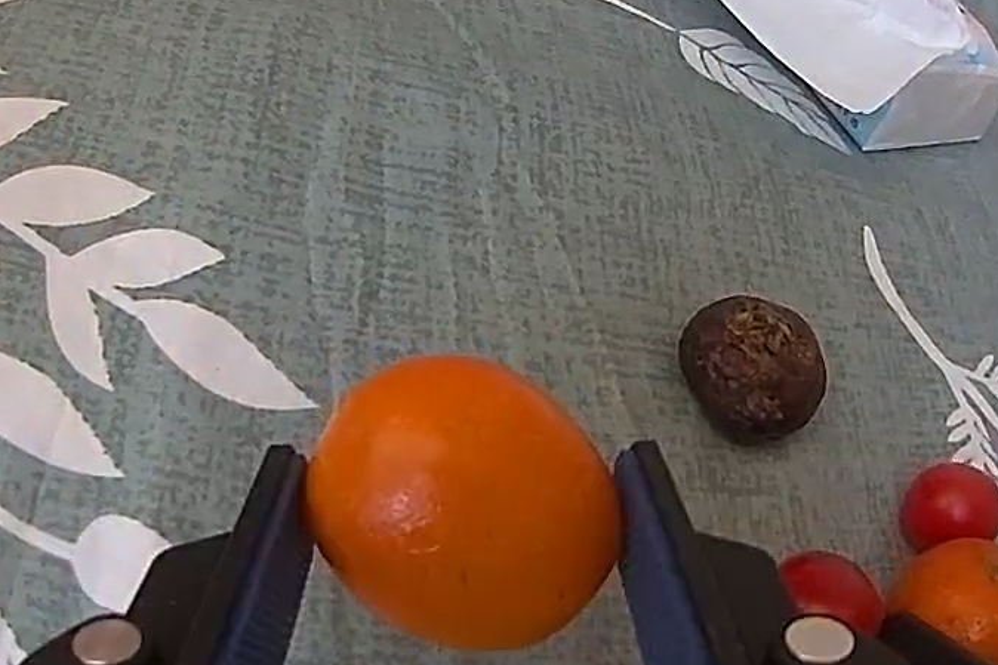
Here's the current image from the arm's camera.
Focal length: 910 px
Q: Let me know the depth of the orange located at x=459, y=502.
A: 105 millimetres
Q: Can you estimate how wide the orange located at x=459, y=502 actually is?
A: 41 millimetres
